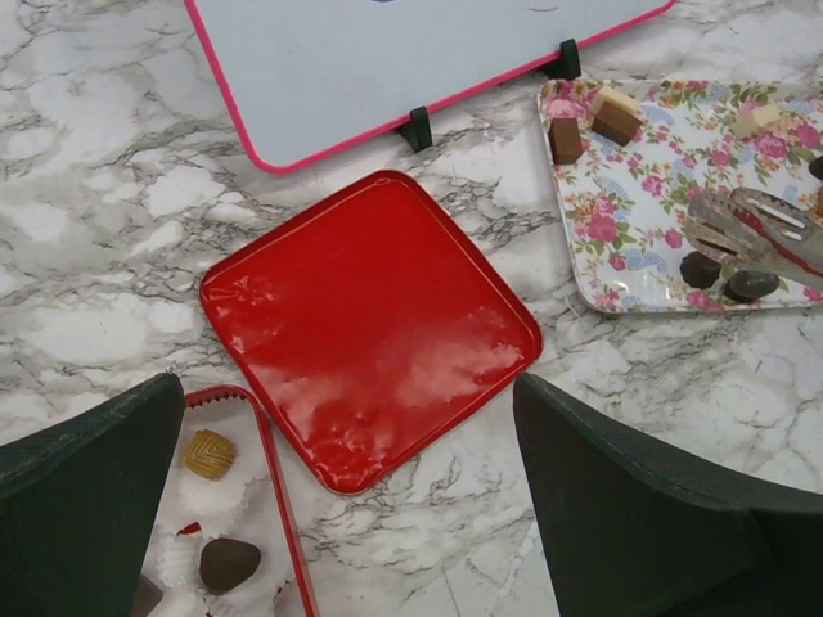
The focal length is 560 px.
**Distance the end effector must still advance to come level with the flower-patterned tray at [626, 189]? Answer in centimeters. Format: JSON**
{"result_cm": 28.3}

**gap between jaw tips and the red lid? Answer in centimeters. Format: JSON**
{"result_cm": 24.0}

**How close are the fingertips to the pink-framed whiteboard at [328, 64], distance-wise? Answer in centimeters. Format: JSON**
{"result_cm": 31.2}

